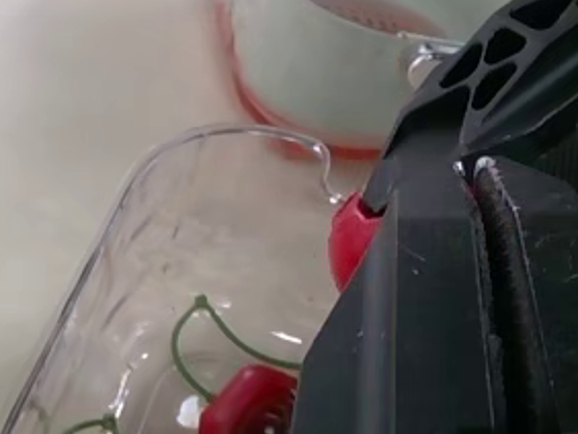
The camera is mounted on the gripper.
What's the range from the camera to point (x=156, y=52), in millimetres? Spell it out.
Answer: Three hundred sixty-seven millimetres
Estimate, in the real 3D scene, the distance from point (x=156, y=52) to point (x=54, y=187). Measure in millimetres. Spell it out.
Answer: One hundred millimetres
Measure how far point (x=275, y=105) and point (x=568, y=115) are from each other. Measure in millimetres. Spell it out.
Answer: Two hundred twenty-six millimetres
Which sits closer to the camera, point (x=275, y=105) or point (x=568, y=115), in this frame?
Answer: Point (x=568, y=115)
